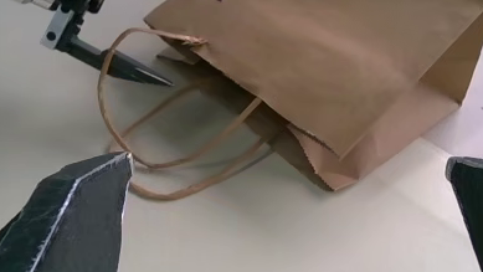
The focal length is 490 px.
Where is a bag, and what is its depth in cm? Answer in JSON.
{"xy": [347, 40], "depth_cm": 33.6}
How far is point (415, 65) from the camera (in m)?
0.32
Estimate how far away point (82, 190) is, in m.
0.08
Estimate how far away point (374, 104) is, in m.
0.30
